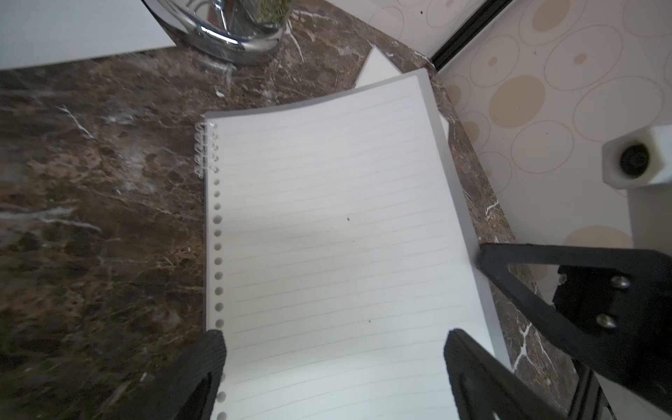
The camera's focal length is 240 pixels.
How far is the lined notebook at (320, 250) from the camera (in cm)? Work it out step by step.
True size ≈ 18.5 cm
Endpoints: (206, 258), (465, 242)
Size in pixels = √((465 − 206)² + (258 − 242)²) = 259 px
Depth = focal length × true size ÷ size in pixels = 240 × 18.5 ÷ 259 = 17.1 cm
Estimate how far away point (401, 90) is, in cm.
21.2
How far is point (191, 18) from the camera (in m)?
0.212
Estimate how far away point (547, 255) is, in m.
0.139
